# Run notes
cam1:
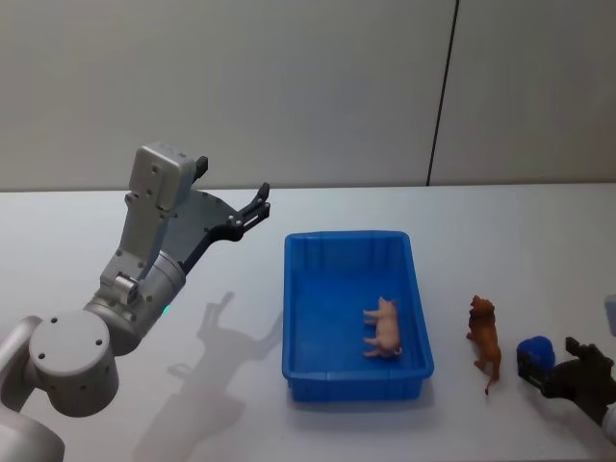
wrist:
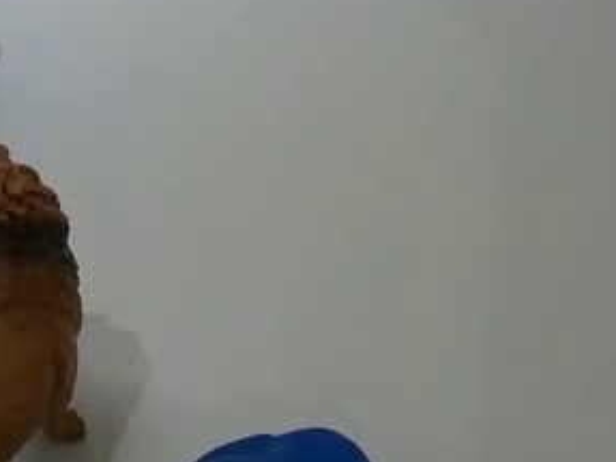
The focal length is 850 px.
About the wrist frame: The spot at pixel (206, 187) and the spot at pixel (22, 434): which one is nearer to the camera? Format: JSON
{"estimate": "spot at pixel (22, 434)"}
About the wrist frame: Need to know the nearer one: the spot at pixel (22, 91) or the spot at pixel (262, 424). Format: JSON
{"estimate": "spot at pixel (262, 424)"}
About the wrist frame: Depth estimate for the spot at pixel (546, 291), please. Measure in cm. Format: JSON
{"estimate_cm": 25.4}
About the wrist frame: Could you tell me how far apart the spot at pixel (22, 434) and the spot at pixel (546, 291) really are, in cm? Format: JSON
{"estimate_cm": 15.5}
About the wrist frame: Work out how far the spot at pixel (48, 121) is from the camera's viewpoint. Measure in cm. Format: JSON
{"estimate_cm": 29.7}
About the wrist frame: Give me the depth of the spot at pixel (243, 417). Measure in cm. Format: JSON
{"estimate_cm": 22.0}
